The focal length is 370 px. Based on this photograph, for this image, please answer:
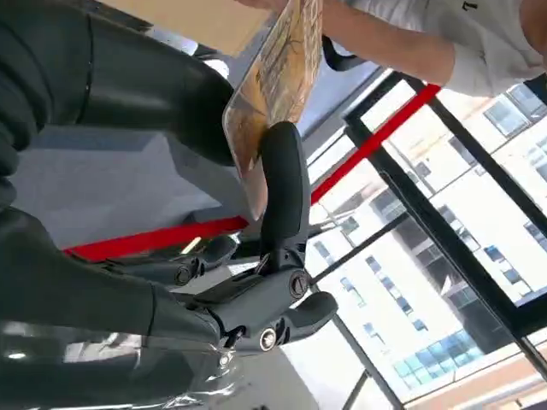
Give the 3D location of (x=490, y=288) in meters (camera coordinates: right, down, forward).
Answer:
(1.679, 0.647, 2.854)

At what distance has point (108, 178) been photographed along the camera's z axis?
2.091 meters

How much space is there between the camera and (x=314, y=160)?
368.3cm

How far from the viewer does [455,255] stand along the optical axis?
9.730 feet

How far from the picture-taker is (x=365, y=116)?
11.491 feet

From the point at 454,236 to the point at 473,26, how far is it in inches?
98.13

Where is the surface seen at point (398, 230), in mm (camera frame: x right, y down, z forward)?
(1174, 238, 3475)

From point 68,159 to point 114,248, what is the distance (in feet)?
3.660

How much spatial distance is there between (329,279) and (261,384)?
4.297ft

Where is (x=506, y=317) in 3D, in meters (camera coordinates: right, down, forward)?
(1.780, 0.861, 2.809)

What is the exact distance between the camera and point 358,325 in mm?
3726

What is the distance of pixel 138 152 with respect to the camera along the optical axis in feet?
6.732

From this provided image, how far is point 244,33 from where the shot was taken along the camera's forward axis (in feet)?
2.083

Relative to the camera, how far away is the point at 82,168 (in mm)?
1882

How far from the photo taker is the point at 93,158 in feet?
6.109
